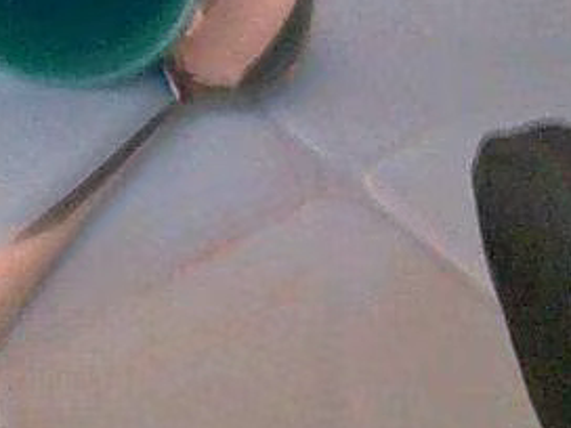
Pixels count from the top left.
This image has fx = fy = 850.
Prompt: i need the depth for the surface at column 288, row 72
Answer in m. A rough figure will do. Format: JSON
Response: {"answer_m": 0.27}

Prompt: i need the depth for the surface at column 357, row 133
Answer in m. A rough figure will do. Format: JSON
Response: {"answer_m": 0.24}

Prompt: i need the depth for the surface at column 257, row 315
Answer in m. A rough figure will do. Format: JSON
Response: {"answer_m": 0.18}

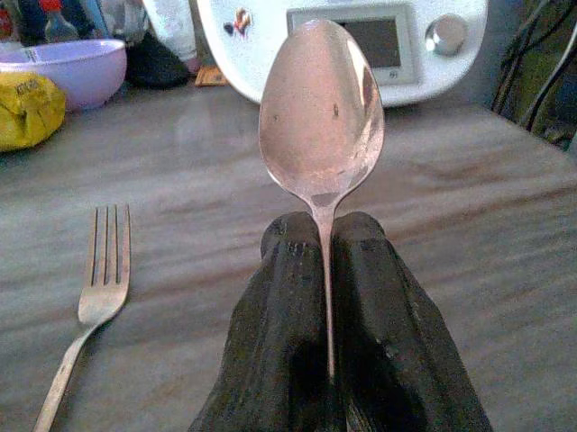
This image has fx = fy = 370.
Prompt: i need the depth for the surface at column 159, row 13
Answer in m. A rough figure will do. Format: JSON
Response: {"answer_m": 0.48}

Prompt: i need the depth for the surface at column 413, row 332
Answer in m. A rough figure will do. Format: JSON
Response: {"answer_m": 0.06}

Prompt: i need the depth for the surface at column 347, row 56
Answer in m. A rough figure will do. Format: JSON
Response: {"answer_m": 0.12}

